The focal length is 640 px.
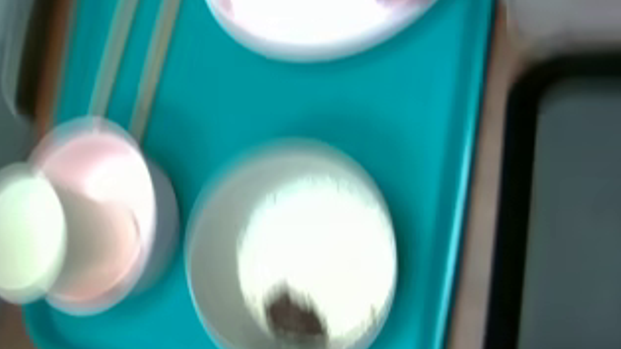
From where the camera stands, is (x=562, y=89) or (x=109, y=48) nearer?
(x=562, y=89)

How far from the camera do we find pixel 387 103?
15.08 inches

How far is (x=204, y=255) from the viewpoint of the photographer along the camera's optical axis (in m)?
0.368

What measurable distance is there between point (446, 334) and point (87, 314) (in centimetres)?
24.7

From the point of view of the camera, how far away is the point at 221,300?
36.8cm

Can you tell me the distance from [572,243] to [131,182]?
0.849 ft

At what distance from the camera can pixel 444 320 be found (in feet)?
1.123

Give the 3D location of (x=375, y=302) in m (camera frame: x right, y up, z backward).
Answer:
(0.033, -0.068, -0.347)

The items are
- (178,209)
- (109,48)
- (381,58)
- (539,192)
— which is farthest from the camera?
(109,48)

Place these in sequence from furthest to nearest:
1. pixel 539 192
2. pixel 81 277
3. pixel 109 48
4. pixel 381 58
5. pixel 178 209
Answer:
1. pixel 109 48
2. pixel 178 209
3. pixel 381 58
4. pixel 81 277
5. pixel 539 192

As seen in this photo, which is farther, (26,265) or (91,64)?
(91,64)

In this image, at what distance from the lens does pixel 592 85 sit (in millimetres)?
343

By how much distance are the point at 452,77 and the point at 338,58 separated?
2.74 inches

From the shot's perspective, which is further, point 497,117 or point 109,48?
point 109,48

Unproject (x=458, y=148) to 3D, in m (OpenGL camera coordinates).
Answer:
(0.077, 0.014, -0.362)

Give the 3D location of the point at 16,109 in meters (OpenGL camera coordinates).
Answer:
(-0.234, 0.052, -0.480)

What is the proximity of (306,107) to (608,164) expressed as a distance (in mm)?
163

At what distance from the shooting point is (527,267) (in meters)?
0.338

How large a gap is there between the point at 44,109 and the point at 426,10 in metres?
0.308

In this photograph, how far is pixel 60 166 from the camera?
42.4cm

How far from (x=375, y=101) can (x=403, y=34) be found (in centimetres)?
4.2

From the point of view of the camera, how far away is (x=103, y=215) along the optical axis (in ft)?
1.308

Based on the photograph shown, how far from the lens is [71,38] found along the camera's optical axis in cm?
48.4
